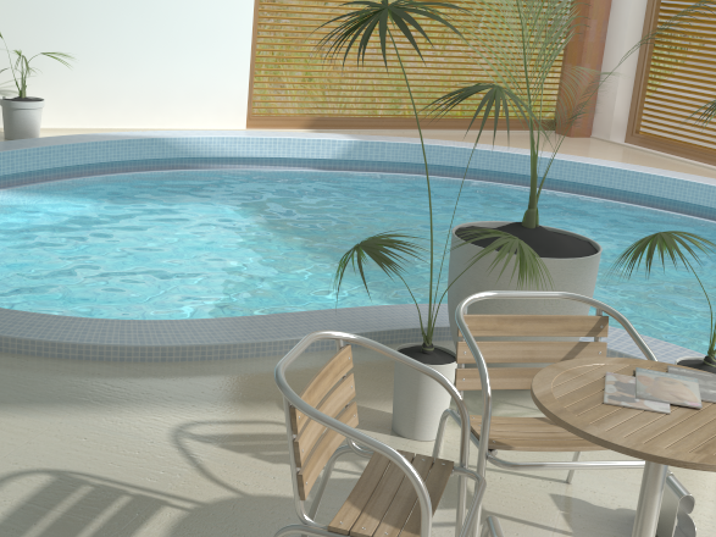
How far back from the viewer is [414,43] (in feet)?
12.0

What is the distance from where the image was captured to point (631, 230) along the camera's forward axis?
31.5 ft

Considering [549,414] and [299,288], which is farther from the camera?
[299,288]

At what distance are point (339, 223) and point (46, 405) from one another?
4818 millimetres

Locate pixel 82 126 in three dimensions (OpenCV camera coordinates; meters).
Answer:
(-2.74, -1.42, 10.57)

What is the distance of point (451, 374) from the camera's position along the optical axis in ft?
13.9

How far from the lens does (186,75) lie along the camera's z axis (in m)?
10.9

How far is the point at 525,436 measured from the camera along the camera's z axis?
3.54 m

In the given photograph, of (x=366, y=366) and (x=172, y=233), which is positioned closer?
(x=366, y=366)

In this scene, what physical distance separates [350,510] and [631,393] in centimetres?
81

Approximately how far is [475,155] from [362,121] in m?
1.66

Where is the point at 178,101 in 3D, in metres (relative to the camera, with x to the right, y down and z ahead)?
(-1.84, -1.71, 10.97)

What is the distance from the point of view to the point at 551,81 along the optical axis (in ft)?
59.1

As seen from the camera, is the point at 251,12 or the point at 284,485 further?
the point at 251,12

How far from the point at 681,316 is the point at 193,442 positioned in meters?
4.15

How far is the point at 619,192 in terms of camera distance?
10.8 m

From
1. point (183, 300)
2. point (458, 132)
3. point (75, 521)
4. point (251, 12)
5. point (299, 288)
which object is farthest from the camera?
point (458, 132)

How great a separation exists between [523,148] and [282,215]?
12.8ft

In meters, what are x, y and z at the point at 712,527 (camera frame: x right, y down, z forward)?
(1.21, 0.89, 3.85)

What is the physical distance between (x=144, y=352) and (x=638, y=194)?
23.1 feet

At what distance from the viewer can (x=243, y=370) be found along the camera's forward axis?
15.8 feet

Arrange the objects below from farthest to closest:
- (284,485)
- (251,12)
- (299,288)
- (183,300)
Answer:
(251,12), (299,288), (183,300), (284,485)

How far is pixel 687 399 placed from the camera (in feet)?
9.69
